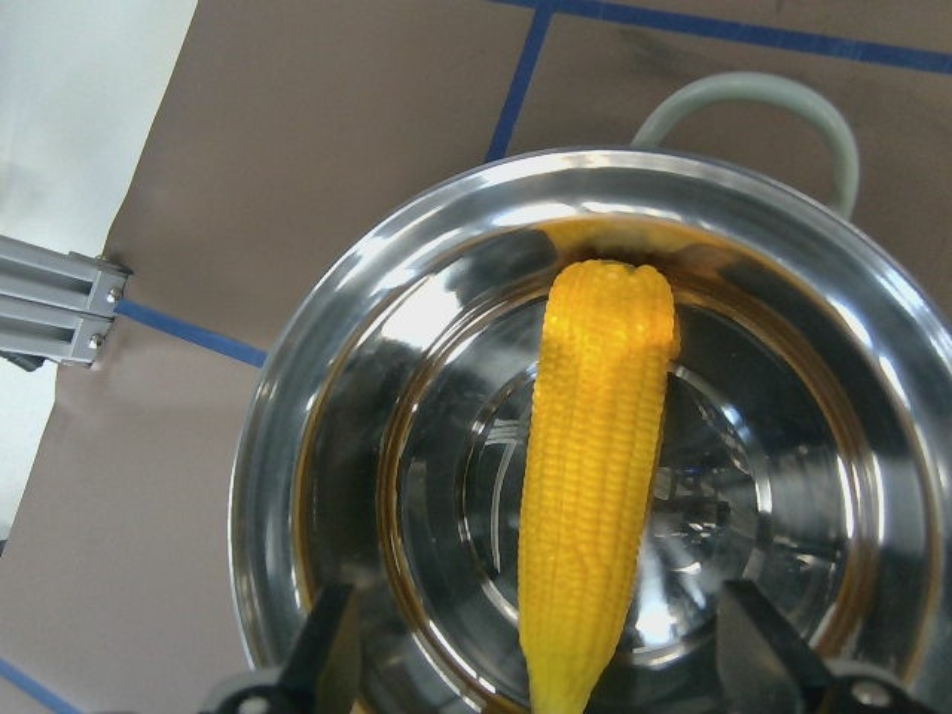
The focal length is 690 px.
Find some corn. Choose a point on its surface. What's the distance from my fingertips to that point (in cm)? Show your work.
Where the fingertips would meet: pixel (533, 606), depth ≈ 16.0 cm
Corn: pixel (610, 333), depth ≈ 24.0 cm
Ahead = object depth - fingertip depth = 24.0 - 16.0 = 8.0 cm
Right of the fingertips ≈ 3.3 cm
Down from the fingertips ≈ -6.6 cm
Distance = √(ahead² + right² + down²) = √(8.0² + 3.3² + (-6.6)²) = 10.9 cm
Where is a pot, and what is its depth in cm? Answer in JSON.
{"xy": [805, 464], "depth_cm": 24.7}
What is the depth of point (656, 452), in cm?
25.8
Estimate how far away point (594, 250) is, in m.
0.243
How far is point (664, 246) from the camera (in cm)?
22.9
